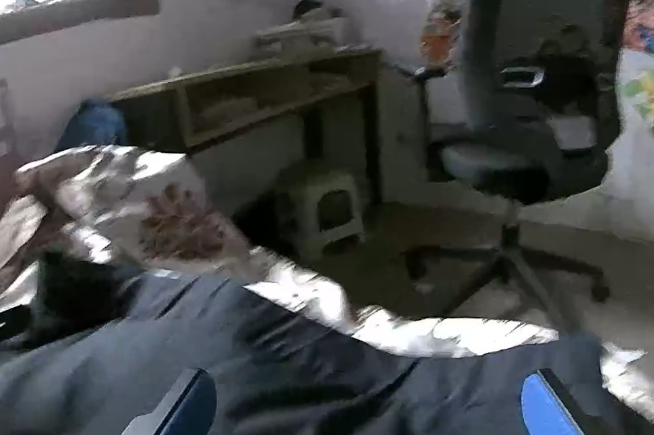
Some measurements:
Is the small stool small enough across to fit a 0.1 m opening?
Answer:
No
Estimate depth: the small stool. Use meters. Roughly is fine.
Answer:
1.5 m
